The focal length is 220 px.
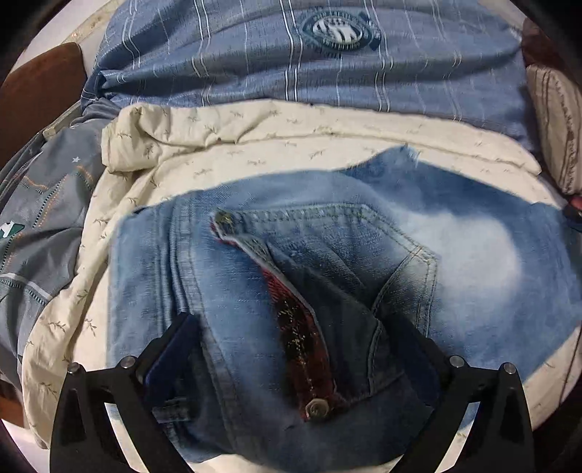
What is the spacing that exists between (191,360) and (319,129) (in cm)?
30.8

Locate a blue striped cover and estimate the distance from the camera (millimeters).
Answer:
[291,62], 274 millimeters

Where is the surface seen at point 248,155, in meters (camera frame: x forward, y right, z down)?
(0.267, -0.053, -0.123)

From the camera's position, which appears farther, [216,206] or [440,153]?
[440,153]

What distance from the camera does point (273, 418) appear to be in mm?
78

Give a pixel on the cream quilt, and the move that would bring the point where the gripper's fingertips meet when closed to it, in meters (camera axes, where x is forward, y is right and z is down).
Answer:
(226, 146), offset (0.158, -0.092, -0.185)

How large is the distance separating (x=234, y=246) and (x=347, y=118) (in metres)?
0.294

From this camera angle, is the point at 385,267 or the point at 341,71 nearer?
the point at 385,267

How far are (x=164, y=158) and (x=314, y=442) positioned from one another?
13.73 inches

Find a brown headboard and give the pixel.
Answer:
(40, 84)

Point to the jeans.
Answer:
(327,277)

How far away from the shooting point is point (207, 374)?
90 millimetres

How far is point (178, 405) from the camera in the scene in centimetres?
7.8

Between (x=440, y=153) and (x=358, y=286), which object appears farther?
(x=440, y=153)

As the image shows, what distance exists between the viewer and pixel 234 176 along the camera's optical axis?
0.785 feet

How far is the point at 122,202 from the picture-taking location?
216mm

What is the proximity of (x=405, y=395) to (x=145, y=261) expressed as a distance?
0.166 metres

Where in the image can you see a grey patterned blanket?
(40, 233)

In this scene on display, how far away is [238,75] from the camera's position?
0.291 metres

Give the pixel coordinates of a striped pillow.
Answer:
(557,120)

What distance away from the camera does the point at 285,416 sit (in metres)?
0.079

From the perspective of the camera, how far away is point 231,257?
0.380 ft

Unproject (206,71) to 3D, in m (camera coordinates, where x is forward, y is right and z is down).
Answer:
(0.269, -0.142, -0.304)
